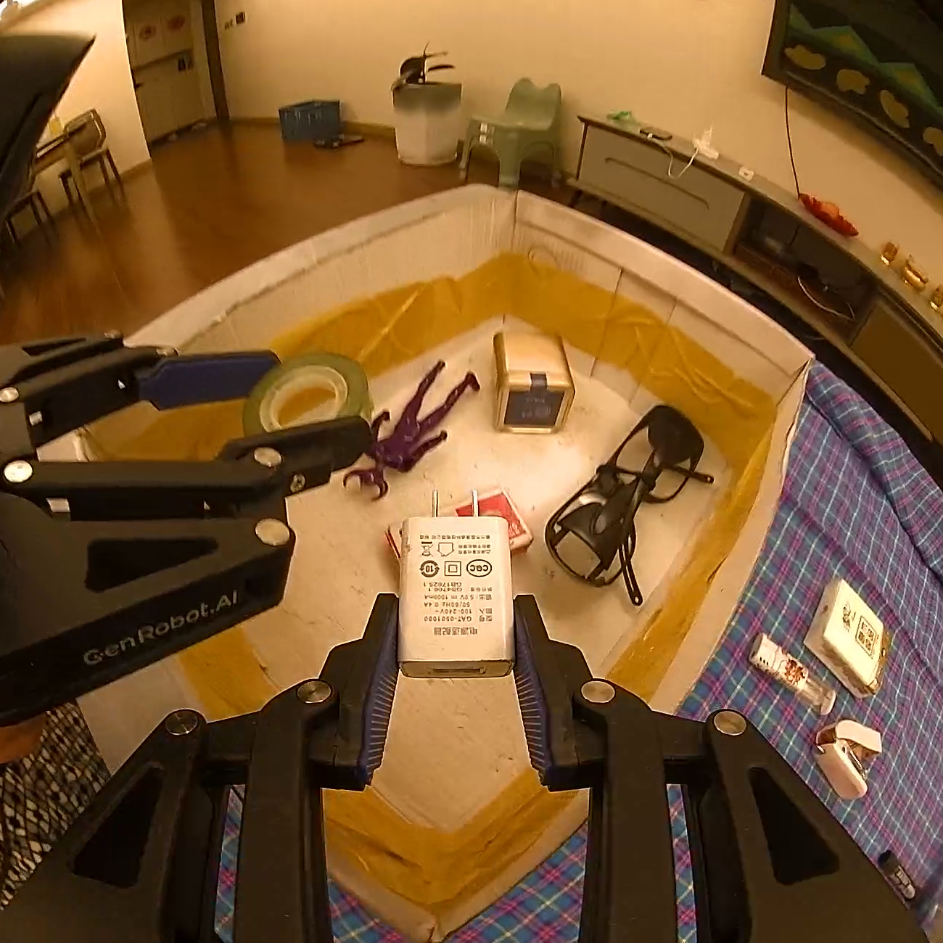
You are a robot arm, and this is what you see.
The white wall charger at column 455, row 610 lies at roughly 109 mm from the camera.
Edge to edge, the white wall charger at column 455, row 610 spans 29 mm.
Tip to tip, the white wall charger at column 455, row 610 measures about 43 mm.
